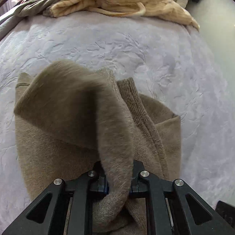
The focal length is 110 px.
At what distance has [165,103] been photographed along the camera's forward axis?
0.20m

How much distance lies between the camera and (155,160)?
0.15 metres

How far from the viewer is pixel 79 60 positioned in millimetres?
172

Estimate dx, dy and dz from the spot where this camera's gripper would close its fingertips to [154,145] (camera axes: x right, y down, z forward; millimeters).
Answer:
(53, 0, 27)

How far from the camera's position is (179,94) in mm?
207

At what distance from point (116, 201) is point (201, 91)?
0.30 meters

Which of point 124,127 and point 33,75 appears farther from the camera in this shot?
point 33,75

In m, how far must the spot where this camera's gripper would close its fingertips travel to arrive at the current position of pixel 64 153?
0.07

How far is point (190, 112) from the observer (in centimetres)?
20.1

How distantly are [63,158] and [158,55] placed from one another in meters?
0.27

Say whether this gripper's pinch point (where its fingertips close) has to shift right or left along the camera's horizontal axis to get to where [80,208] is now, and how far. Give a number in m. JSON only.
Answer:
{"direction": "left", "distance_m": 0.023}

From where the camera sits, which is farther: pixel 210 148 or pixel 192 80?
pixel 192 80

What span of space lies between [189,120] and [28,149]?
0.30 metres

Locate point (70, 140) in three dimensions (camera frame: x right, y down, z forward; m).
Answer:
(-0.051, 0.024, 0.111)

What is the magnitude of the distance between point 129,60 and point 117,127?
0.16m

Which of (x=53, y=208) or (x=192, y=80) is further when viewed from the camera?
(x=192, y=80)

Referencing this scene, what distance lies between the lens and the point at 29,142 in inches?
5.21

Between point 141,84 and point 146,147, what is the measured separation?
4.35 inches

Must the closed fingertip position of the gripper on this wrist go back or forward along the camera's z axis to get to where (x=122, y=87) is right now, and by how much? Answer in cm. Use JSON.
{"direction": "forward", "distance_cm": 2.4}

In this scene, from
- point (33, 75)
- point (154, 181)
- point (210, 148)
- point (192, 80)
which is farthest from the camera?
point (192, 80)

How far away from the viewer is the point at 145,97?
7.05 inches

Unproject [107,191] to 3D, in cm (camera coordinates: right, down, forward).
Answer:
(-0.8, 5.4, 6.8)

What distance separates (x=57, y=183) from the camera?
61 millimetres

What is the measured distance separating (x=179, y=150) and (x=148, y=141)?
0.238ft

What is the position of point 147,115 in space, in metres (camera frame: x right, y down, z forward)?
(0.046, -0.004, 0.163)

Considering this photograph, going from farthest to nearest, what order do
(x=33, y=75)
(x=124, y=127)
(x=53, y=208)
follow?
1. (x=33, y=75)
2. (x=124, y=127)
3. (x=53, y=208)

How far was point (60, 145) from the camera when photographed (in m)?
0.14
